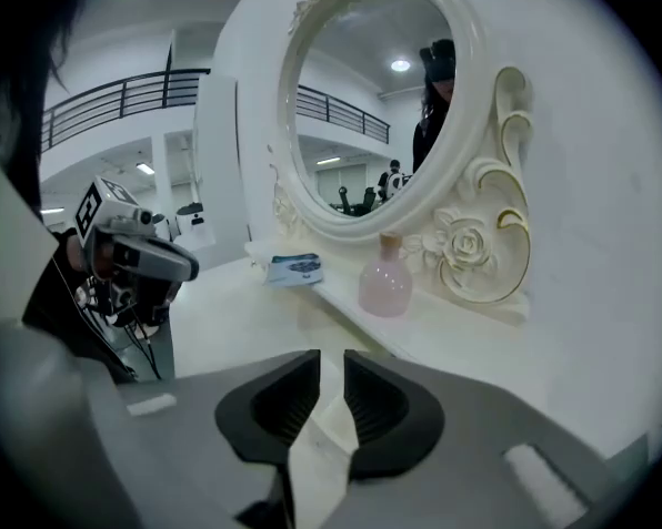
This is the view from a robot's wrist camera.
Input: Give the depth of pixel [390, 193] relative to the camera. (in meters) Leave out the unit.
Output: 0.271
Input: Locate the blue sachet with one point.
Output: [294, 270]
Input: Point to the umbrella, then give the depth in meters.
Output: Can't see any umbrella.
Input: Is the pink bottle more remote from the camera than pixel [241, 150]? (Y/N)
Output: N.
